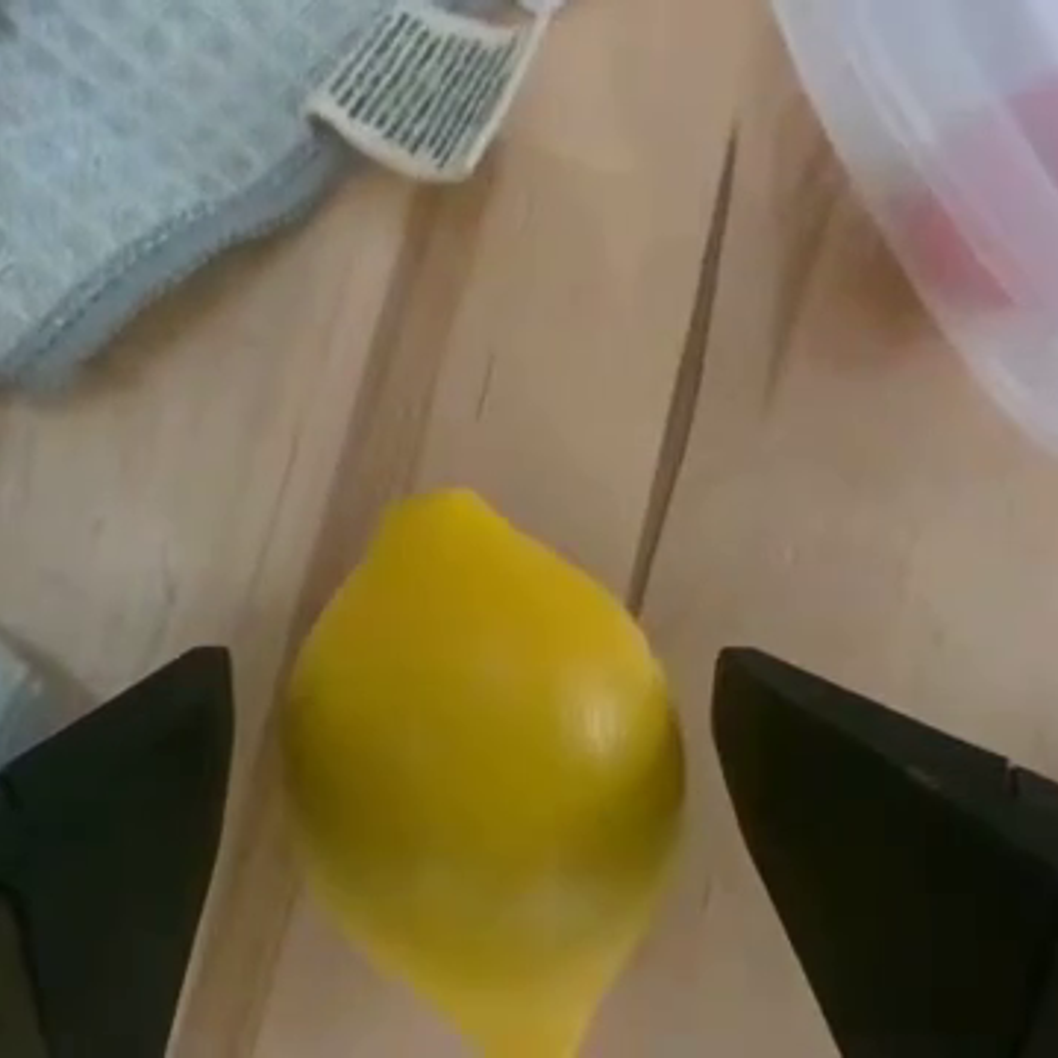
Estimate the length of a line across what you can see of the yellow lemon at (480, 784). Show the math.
Actual size ≈ 4.5 cm
Edges: (371, 956), (607, 588)
Size in pixels = √((607 - 371)² + (956 - 588)²) = 437 px
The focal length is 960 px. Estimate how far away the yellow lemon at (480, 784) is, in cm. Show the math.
Depth = focal length · actual size / size in pixels = 960 · 4.5 / 437 = 9.9 cm
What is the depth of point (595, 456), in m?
0.136
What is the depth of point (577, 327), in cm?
13.8
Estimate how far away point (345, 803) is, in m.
0.097
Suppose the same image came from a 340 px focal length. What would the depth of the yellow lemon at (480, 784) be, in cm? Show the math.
Depth = focal length · actual size / size in pixels = 340 · 4.5 / 437 = 3.5 cm
